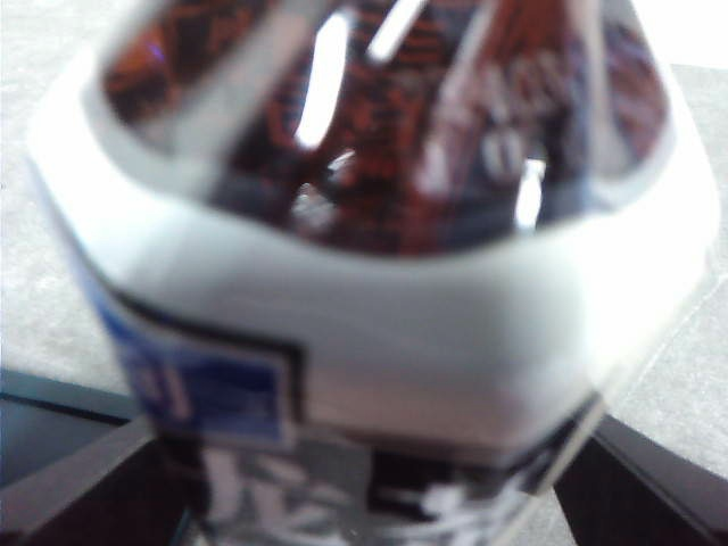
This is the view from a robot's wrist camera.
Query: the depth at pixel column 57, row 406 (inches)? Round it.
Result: about 8 inches
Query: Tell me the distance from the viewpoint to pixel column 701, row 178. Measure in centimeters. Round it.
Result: about 34 centimeters
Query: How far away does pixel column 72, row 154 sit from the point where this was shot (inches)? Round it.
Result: about 13 inches
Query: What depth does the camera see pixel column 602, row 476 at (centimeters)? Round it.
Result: about 9 centimeters
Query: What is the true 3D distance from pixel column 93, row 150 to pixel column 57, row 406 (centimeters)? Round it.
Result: about 19 centimeters
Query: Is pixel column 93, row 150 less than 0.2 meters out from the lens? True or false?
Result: false
